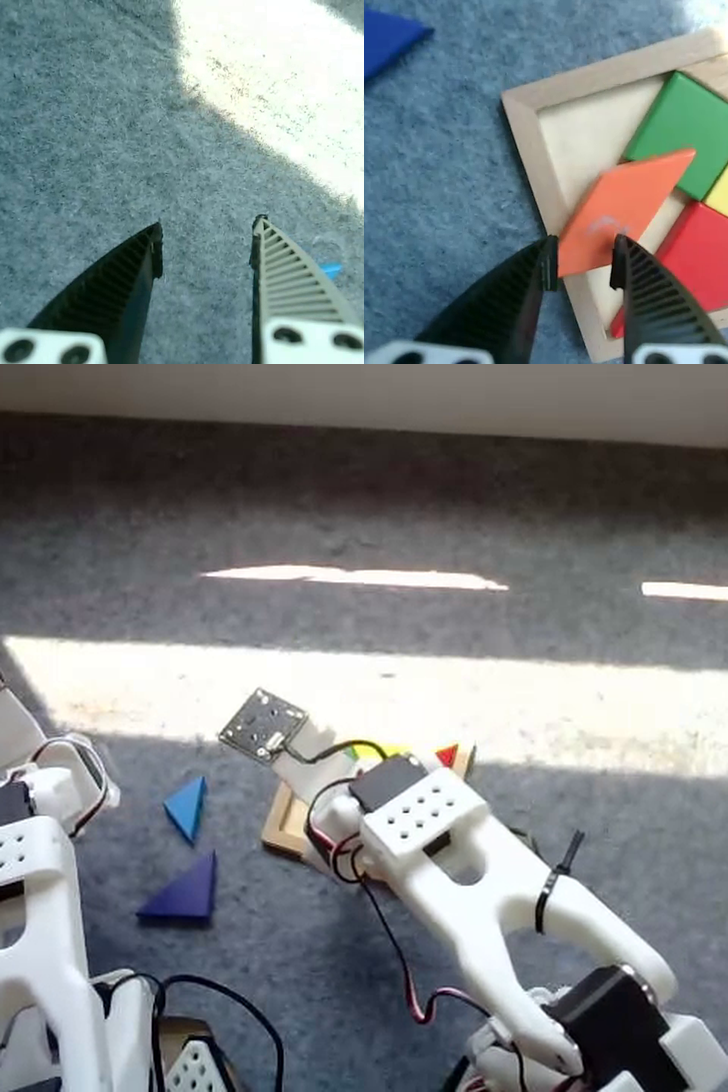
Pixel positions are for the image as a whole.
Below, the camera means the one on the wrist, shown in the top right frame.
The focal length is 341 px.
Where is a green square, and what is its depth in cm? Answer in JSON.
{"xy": [689, 137], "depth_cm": 12.7}
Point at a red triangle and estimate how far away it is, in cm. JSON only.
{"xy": [723, 262], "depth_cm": 14.0}
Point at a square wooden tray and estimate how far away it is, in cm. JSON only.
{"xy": [528, 145], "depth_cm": 12.8}
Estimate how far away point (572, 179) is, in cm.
13.7
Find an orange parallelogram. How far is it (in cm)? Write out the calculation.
Location: (624, 202)
Edges: (589, 188), (647, 227)
Span in the image = √((647 − 589)² + (227 − 188)²) = 70 px
Real span ≈ 2.7 cm
Depth = focal length × real span ÷ span in the image = 341 × 2.7 ÷ 70 = 13.2 cm
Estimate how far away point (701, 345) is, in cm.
7.7
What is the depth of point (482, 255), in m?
0.145
